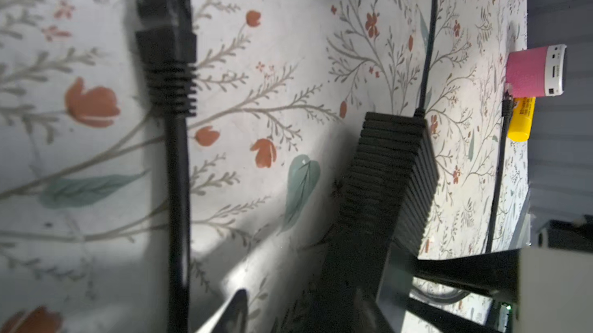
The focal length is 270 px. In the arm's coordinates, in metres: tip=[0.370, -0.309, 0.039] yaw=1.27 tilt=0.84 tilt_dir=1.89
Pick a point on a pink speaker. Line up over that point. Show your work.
Pink speaker: at (534, 66)
Where the gripper would land: (260, 282)
Offset right in the image ~ 0.405 m
Offset up in the image ~ 0.147 m
Image right, in the arm's axes = (cos(yaw), sin(yaw)) = (cos(1.27), sin(1.27)) = (0.296, 0.955)
Image up, in the arm's axes = (-sin(yaw), cos(yaw)) = (-0.955, 0.296)
Move = offset right * image right + offset up * image up = 0.405 * (0.296, 0.955) + 0.147 * (-0.955, 0.296) = (-0.021, 0.430) m
Goal = tip + move = (0.370, -0.309) + (-0.021, 0.430) = (0.349, 0.121) m
Length of the move = sqrt((-0.021)**2 + 0.430**2) = 0.431 m
Lined up to begin with (within 0.02 m)? 0.431 >= 0.02, so no
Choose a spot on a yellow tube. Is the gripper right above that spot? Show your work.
Yellow tube: at (518, 132)
Where the gripper would land: (260, 282)
Offset right in the image ~ 0.435 m
Offset up in the image ~ 0.067 m
Image right, in the arm's axes = (cos(yaw), sin(yaw)) = (cos(1.27), sin(1.27)) = (0.296, 0.955)
Image up, in the arm's axes = (-sin(yaw), cos(yaw)) = (-0.955, 0.296)
Move = offset right * image right + offset up * image up = 0.435 * (0.296, 0.955) + 0.067 * (-0.955, 0.296) = (0.065, 0.435) m
Goal = tip + move = (0.370, -0.309) + (0.065, 0.435) = (0.435, 0.126) m
Length of the move = sqrt(0.065**2 + 0.435**2) = 0.440 m
Lined up (within 0.02 m)? 0.440 >= 0.02, so no
